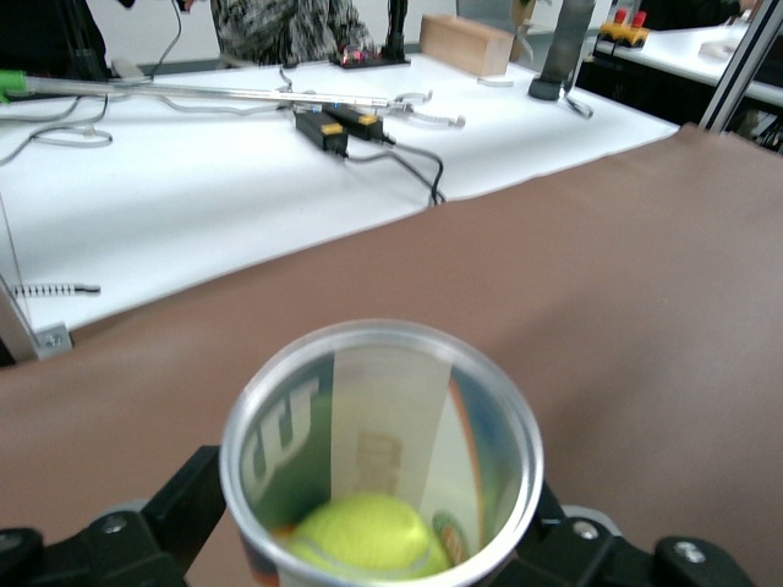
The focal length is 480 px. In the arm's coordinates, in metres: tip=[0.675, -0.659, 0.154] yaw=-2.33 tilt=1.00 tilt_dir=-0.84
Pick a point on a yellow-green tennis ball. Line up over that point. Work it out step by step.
Yellow-green tennis ball: pixel (367, 541)
Going straight down, the gripper lands at: (365, 477)
Offset right in the picture ≈ 0.002 m
Offset up in the picture ≈ -0.022 m
Picture right, in the arm's axes = (cos(yaw), sin(yaw)) = (cos(-2.33), sin(-2.33)) = (-0.688, -0.725)
Picture up, in the arm's axes = (-sin(yaw), cos(yaw)) = (0.725, -0.688)
Move = offset right × picture right + offset up × picture up = 0.002 × (-0.688, -0.725) + (-0.022) × (0.725, -0.688) = (-0.017, 0.014) m
Goal = tip + move = (0.675, -0.659) + (-0.017, 0.014) = (0.658, -0.645) m
Distance to move = √((-0.017)² + 0.014²) = 0.022 m
Lined up before moving (within 0.02 m)? 0.022 ≥ 0.02, so no
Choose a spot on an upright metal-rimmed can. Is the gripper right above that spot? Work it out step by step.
Upright metal-rimmed can: pixel (381, 404)
Going straight down, the gripper lands at: (365, 477)
Offset right in the picture ≈ 0.002 m
Offset up in the picture ≈ 0.008 m
Picture right, in the arm's axes = (cos(yaw), sin(yaw)) = (cos(-2.33), sin(-2.33)) = (-0.688, -0.725)
Picture up, in the arm's axes = (-sin(yaw), cos(yaw)) = (0.725, -0.688)
Move = offset right × picture right + offset up × picture up = 0.002 × (-0.688, -0.725) + 0.008 × (0.725, -0.688) = (0.004, -0.007) m
Goal = tip + move = (0.675, -0.659) + (0.004, -0.007) = (0.679, -0.666) m
Distance to move = √(0.004² + (-0.007)²) = 0.008 m
Lined up (within 0.02 m)? 0.008 < 0.02, so yes
